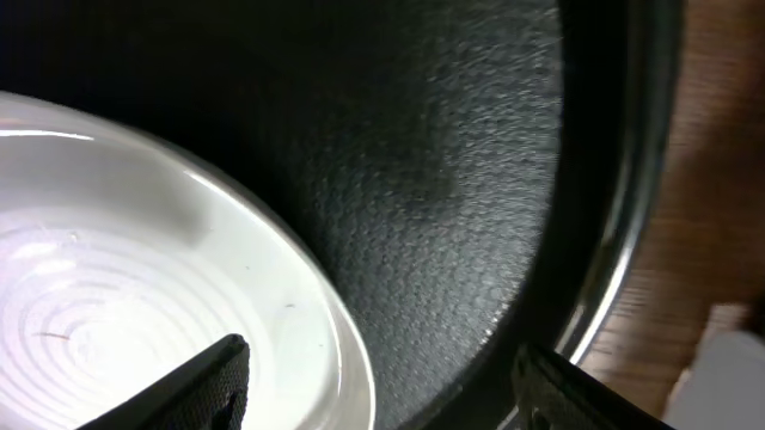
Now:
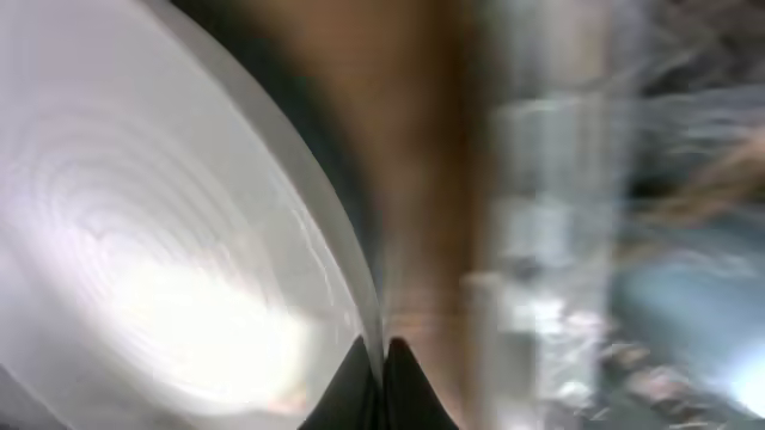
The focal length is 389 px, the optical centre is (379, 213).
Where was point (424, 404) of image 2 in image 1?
on the gripper
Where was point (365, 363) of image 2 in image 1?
on the gripper
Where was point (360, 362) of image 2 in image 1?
on the gripper
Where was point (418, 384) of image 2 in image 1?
on the gripper
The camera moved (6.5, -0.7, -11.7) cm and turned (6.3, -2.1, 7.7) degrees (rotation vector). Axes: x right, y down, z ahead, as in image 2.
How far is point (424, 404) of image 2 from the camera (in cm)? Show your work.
In image 1: it moves with the camera, so can't triangulate
Estimated depth ≈ 6.2 cm
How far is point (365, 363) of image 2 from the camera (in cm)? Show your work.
In image 1: it moves with the camera, so can't triangulate
Estimated depth ≈ 7.6 cm
